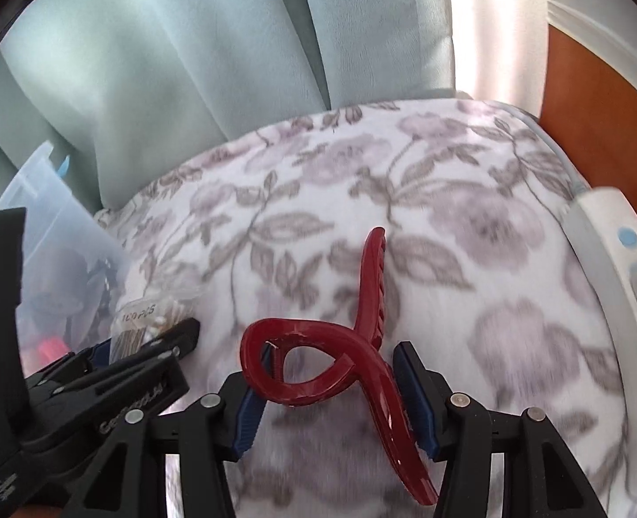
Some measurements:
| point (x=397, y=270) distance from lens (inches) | 6 |
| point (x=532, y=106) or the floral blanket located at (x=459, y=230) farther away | point (x=532, y=106) |
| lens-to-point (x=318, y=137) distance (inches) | 10 |
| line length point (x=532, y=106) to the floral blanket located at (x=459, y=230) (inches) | 9 |
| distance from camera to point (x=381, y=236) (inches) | 6 |
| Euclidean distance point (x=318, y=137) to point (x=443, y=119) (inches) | 5 |
